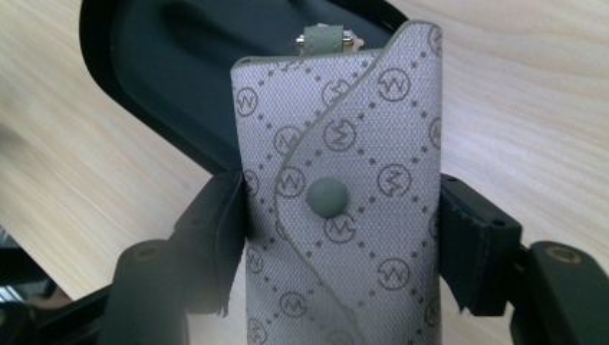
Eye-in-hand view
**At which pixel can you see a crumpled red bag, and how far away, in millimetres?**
crumpled red bag not visible

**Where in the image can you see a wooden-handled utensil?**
can't see any wooden-handled utensil

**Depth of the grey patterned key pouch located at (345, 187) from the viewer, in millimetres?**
79

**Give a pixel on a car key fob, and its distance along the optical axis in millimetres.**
not in view

